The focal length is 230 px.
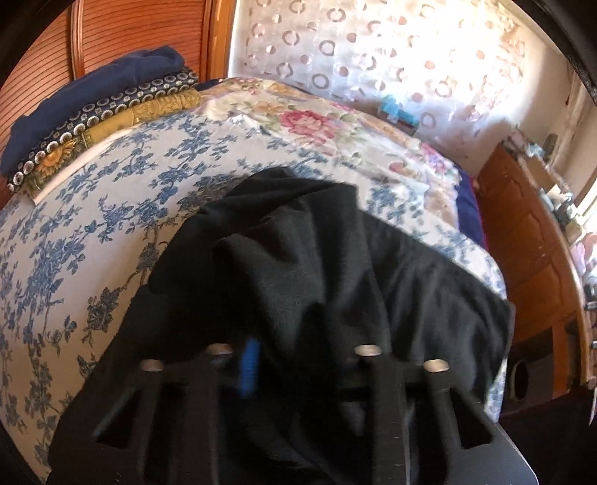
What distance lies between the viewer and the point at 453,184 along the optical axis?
847mm

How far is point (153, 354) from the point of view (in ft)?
0.297

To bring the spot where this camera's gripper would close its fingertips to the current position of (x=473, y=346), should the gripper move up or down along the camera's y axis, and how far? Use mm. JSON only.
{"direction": "down", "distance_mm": 39}

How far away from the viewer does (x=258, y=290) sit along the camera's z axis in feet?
0.312

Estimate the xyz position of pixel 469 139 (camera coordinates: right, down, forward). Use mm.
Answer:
(1404, -859, 1275)

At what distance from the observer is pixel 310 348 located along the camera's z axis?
0.094 meters

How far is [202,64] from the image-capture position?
33.20 inches

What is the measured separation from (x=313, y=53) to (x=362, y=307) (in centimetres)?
197.9

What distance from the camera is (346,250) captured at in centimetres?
12.3

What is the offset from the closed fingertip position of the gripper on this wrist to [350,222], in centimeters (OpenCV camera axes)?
(3.3, -5.1, 0.5)

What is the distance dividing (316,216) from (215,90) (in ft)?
3.752

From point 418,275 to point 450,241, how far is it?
3.96 inches

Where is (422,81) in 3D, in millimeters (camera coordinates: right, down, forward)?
(958, -1227, 1167)

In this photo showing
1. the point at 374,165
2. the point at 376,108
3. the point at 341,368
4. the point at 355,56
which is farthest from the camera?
the point at 376,108

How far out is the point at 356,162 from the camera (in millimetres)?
732

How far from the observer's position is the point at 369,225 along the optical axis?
183mm

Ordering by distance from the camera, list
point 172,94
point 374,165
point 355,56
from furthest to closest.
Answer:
point 355,56
point 374,165
point 172,94

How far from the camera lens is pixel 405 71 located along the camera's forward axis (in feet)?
3.848

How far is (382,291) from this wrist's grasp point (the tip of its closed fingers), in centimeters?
5.9

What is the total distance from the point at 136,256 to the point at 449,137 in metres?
2.030

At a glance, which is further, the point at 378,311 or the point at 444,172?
the point at 444,172

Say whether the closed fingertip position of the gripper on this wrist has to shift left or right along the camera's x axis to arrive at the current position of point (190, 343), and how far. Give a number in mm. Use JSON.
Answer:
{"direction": "left", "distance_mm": 51}

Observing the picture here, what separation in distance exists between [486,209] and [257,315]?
1.875 metres

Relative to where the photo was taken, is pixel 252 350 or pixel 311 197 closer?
pixel 252 350

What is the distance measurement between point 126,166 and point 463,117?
6.563 feet

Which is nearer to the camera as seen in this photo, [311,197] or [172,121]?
[311,197]

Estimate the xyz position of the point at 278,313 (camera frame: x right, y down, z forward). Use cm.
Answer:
(-0.6, 2.8, 9.4)
